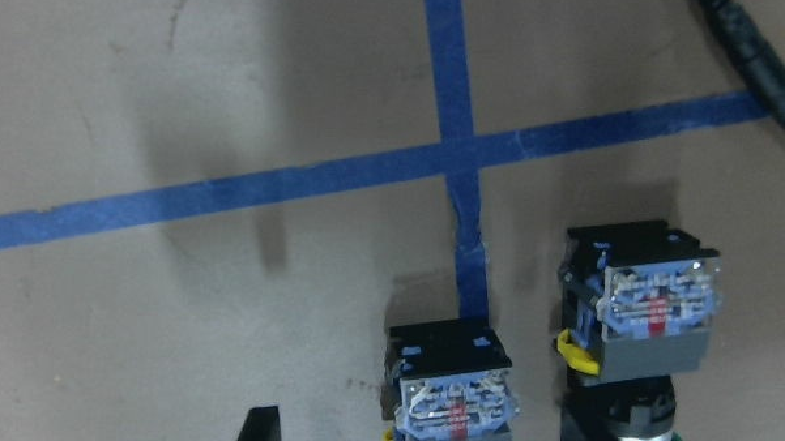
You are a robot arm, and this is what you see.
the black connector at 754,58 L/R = right
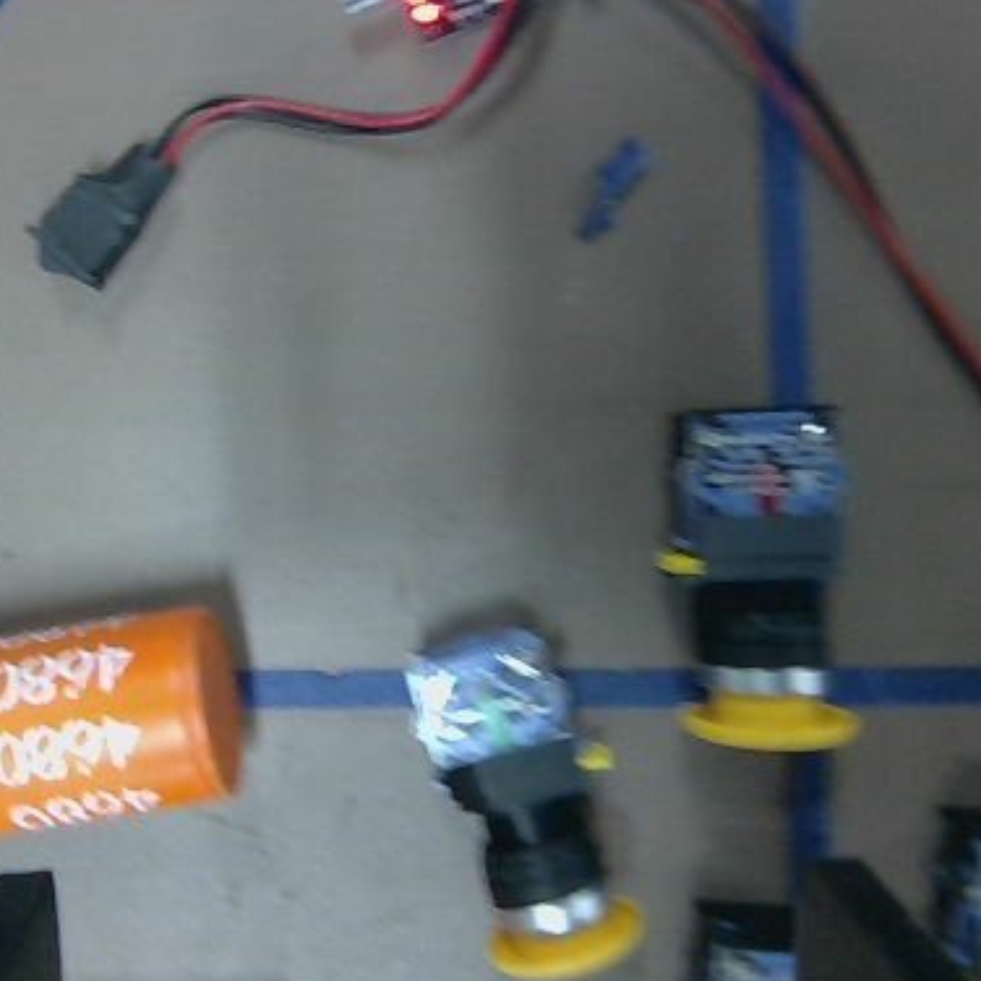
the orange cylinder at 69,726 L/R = left
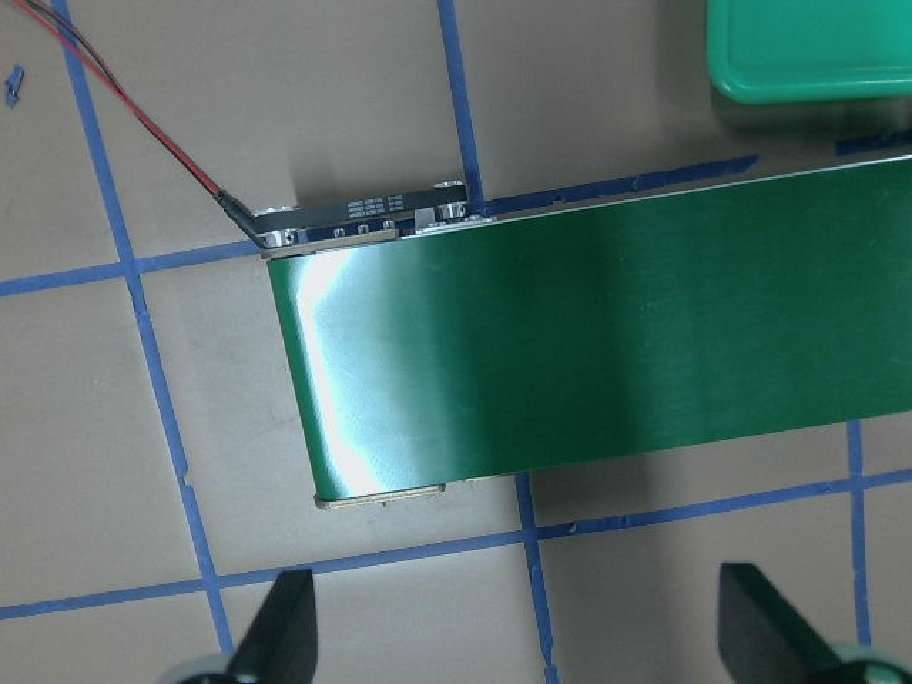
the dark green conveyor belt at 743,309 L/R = right
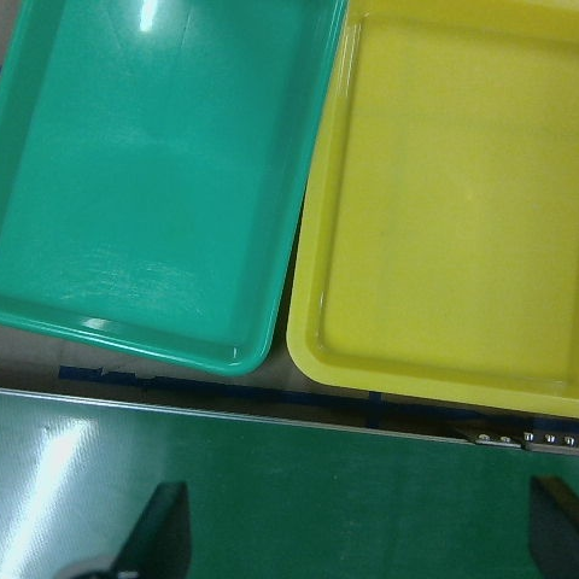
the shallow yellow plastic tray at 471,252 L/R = right
